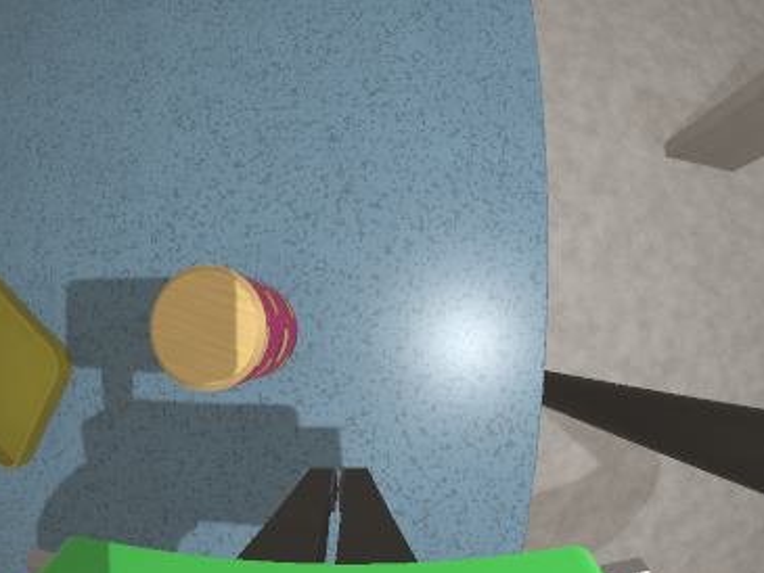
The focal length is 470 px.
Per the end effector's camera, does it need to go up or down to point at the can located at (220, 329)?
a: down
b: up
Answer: b
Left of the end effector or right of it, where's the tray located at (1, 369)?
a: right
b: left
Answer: b
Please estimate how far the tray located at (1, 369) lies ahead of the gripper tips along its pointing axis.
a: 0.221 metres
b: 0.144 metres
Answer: a
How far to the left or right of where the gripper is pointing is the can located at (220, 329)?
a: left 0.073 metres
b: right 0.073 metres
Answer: a
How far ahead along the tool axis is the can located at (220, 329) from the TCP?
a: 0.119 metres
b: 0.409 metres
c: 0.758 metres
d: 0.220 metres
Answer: a
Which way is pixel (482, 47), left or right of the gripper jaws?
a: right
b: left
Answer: a
